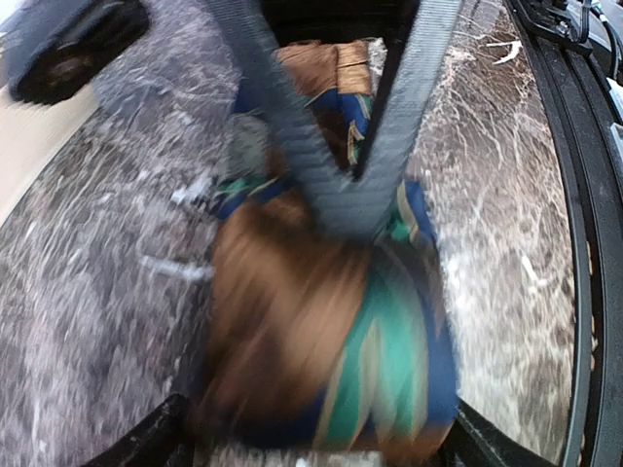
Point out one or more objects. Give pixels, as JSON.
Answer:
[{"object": "blurred roll", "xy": [321, 331]}]

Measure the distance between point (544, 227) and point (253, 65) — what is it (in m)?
0.135

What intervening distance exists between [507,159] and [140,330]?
17.7 centimetres

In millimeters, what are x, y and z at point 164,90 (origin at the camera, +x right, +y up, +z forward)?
(-80, 82, 168)

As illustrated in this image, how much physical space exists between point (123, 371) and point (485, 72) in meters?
0.242

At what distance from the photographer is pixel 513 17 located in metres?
0.207

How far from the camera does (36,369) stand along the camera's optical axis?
0.102 metres

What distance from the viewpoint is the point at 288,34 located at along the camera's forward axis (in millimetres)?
86

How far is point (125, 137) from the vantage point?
6.04 inches

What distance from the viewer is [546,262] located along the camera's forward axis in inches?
4.53

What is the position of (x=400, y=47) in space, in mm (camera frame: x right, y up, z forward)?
(22, 43, 66)

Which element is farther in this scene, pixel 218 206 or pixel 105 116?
pixel 105 116

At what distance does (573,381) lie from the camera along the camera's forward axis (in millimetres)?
93

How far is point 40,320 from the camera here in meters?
0.112

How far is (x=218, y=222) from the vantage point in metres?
0.128

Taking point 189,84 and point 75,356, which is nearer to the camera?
point 75,356

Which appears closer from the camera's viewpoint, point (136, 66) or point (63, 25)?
point (63, 25)

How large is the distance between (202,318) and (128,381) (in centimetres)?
3.8
